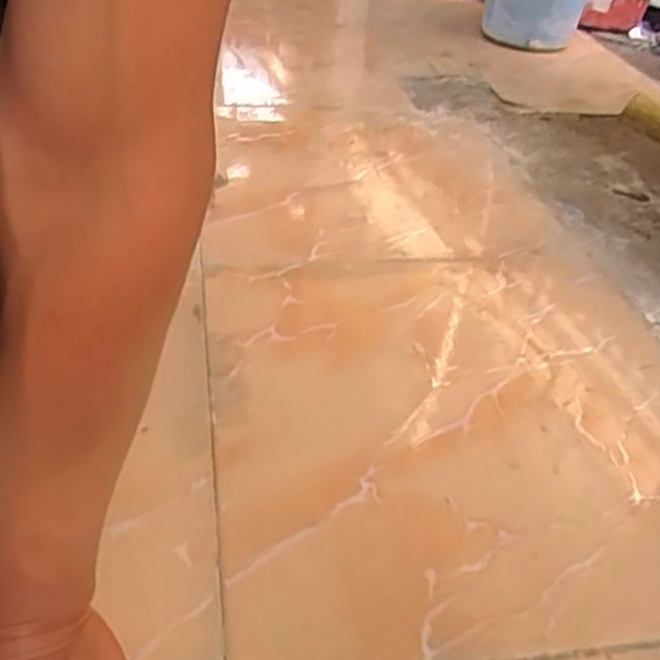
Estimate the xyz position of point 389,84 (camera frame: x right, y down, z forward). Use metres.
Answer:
(0.091, -0.378, 1.126)

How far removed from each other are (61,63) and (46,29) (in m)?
0.010

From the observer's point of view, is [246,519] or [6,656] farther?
[246,519]

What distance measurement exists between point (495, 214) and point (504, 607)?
0.491 meters

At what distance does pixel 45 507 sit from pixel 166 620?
131 mm

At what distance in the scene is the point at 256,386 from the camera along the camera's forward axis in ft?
1.895

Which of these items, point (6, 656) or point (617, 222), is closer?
point (6, 656)

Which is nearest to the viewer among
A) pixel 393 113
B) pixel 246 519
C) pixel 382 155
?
pixel 246 519

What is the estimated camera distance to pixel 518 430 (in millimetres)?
567

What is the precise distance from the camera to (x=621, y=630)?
1.451ft

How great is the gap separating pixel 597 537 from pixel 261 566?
22.0 centimetres

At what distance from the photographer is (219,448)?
527 millimetres

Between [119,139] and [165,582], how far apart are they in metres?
0.293

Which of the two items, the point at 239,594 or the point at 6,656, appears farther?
the point at 239,594

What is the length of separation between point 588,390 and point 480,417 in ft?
0.327

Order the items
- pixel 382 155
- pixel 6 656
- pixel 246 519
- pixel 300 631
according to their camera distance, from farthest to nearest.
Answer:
1. pixel 382 155
2. pixel 246 519
3. pixel 300 631
4. pixel 6 656

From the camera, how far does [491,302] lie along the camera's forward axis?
70.4 cm

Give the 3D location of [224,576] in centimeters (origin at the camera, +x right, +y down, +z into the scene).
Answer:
(-6.2, 14.5, 44.6)

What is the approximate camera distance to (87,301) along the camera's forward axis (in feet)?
0.872

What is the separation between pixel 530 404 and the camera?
1.927ft

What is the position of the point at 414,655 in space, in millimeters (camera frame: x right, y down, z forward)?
(47, 180, 422)

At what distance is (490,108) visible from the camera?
1.110 meters

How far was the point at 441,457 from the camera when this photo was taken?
54.0cm
